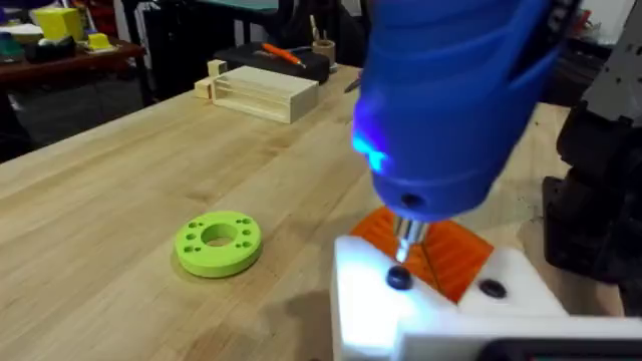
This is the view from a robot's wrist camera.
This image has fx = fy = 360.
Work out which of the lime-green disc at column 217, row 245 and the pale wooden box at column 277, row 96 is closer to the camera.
The lime-green disc.
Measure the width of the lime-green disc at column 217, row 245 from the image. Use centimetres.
About 8.7 centimetres.
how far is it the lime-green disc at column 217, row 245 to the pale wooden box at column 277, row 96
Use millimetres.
About 368 millimetres.
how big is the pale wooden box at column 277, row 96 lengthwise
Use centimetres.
About 21.1 centimetres.
